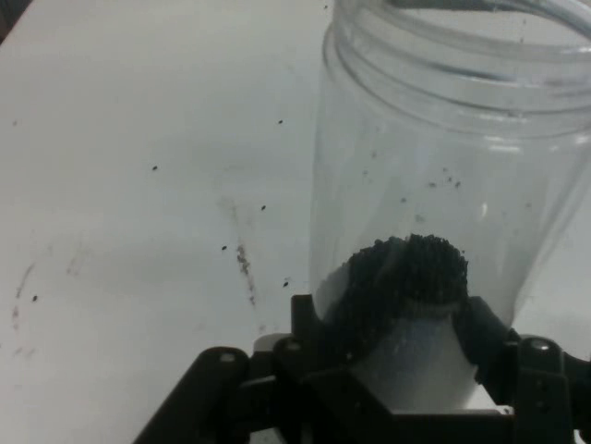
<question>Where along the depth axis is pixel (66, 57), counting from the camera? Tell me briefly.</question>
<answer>0.428 meters or so.</answer>
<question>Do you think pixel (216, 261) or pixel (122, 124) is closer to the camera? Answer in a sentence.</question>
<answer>Pretty sure it's pixel (216, 261).</answer>
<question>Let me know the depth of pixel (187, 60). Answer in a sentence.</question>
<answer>It's roughly 0.426 meters from the lens.</answer>
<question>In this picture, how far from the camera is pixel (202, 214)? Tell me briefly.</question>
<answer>Around 0.328 meters.</answer>
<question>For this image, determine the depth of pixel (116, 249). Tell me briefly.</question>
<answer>Looks like 0.312 meters.</answer>
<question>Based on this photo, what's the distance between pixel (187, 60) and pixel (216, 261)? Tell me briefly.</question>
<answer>Roughly 0.191 meters in a straight line.</answer>
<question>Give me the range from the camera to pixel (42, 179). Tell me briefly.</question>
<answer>Estimated at 0.347 meters.</answer>
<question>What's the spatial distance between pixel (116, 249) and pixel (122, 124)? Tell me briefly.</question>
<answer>Around 0.107 meters.</answer>
